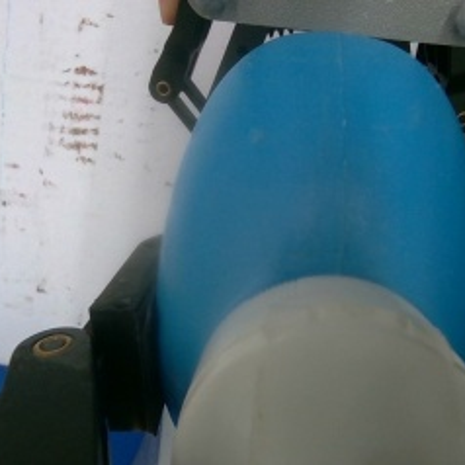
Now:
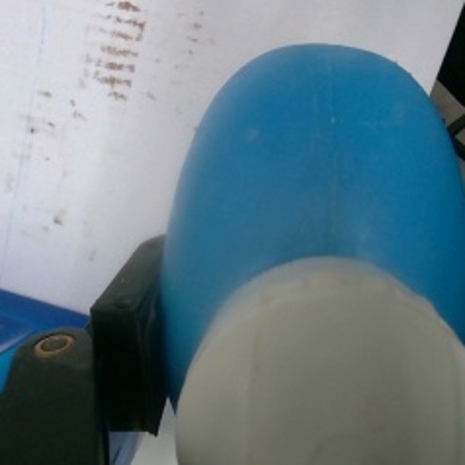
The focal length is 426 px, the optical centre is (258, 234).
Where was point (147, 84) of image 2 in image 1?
[113, 146]
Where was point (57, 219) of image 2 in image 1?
[40, 288]
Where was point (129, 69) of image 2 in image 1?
[94, 132]
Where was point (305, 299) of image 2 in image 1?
moved
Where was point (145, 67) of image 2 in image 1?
[109, 129]
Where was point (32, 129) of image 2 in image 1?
[4, 202]
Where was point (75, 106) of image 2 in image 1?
[44, 174]
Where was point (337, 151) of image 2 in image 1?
moved
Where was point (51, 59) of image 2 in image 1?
[15, 131]
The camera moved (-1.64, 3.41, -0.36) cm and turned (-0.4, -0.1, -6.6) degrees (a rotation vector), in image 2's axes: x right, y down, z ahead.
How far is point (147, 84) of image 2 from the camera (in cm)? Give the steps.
Same point in image 1: (113, 146)
Lens distortion: small
With the camera's turn undone = (113, 146) rotated by (0.4, 0.1, 6.6) degrees = (125, 127)
Disparity in y = 127 − 84 = 43 px
Pixels from centre = 127 − 234 = -107 px
Depth = (focal length × move down − pixels from centre × move ahead) / disparity = (426 × 3.41 − (-107) × (-0.36)) / 43 = (1452.66 − 38.52) / 43 = 1414.14 / 43 = 32.9 cm
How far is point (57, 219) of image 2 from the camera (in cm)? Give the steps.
Same point in image 1: (40, 288)
Lens distortion: small
With the camera's turn undone = (40, 288) rotated by (0.4, 0.1, 6.6) degrees = (36, 260)
Disparity in y = 260 − 219 = 41 px
Pixels from centre = 260 − 234 = 26 px
Depth = (focal length × move down − pixels from centre × move ahead) / disparity = (426 × 3.41 − 26 × (-0.36)) / 41 = (1452.66 − (-9.36)) / 41 = 1462.02 / 41 = 35.7 cm
